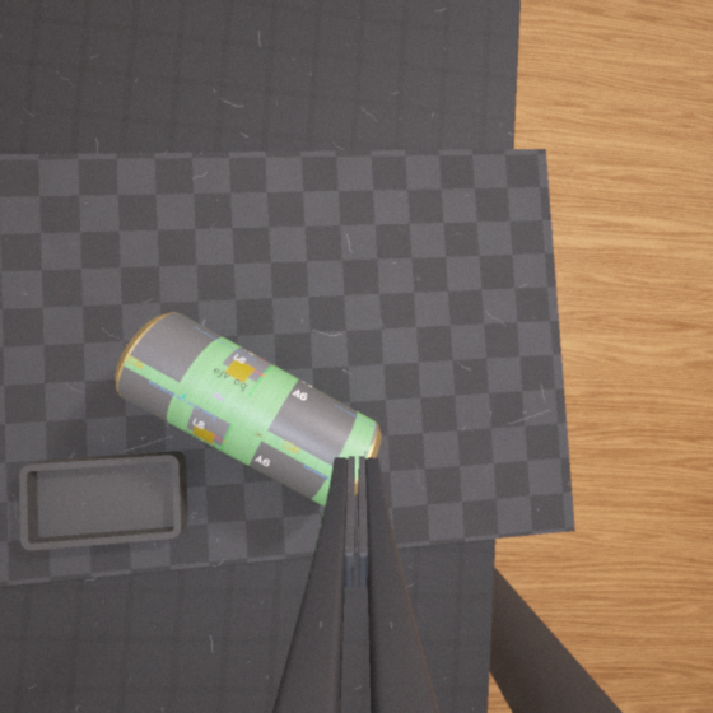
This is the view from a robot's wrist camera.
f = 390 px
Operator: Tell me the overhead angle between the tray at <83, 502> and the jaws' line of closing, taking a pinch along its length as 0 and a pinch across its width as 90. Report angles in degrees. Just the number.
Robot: 3
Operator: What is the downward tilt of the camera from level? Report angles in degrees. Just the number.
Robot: 85
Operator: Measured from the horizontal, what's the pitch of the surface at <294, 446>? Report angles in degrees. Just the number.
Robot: 3
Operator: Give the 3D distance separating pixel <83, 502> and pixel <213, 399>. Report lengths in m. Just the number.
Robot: 0.12
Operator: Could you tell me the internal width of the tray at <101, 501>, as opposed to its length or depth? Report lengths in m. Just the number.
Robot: 0.04
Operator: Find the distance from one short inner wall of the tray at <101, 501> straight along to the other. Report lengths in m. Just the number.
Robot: 0.08
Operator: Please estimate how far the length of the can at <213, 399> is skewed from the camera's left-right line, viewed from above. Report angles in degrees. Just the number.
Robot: 29
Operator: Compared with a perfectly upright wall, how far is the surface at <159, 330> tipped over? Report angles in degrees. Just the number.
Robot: 54
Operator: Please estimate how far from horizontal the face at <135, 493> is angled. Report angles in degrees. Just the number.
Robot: 0
